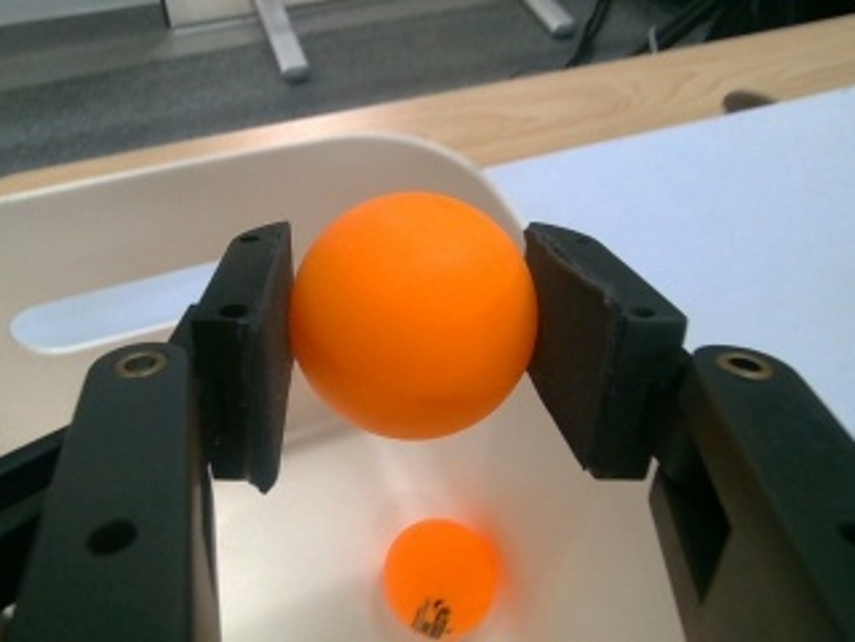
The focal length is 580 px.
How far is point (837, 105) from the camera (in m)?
0.42
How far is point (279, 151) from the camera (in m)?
0.15
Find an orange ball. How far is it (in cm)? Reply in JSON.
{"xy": [412, 314], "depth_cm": 9.6}
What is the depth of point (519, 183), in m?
0.35
